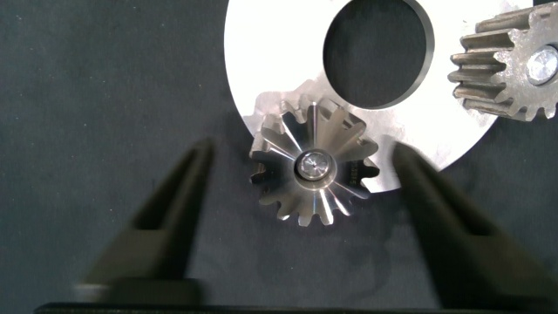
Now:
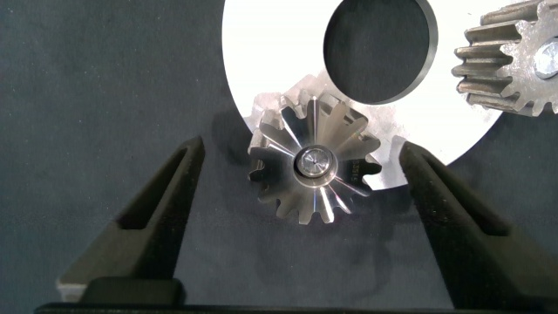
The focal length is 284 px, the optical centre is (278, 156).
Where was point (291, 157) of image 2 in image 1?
[292, 160]
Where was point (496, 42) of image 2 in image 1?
[490, 49]
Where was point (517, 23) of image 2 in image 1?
[510, 31]
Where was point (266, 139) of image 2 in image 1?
[267, 143]
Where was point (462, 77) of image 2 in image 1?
[458, 82]
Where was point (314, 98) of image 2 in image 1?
[314, 104]
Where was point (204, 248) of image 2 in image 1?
[206, 249]
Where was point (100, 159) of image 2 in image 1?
[104, 162]
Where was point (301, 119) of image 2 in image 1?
[301, 123]
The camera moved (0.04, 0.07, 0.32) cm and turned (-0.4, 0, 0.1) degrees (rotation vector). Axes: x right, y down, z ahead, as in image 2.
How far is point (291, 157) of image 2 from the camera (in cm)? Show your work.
Match in image 1: (292, 160)
Lens distortion: small
With the camera's turn undone = (292, 160) rotated by (0.4, 0, -0.1) degrees = (292, 158)
Disparity in x = 292 - 291 = 1 px, too small to triangulate
Depth by eye ≈ 10.7 cm
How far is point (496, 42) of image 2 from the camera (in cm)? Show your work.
Match in image 1: (490, 49)
Lens distortion: small
With the camera's turn undone = (490, 49) rotated by (0.4, 0, -0.1) degrees = (490, 46)
Disparity in x = 490 - 496 = -6 px, too small to triangulate
Depth by eye ≈ 11.3 cm
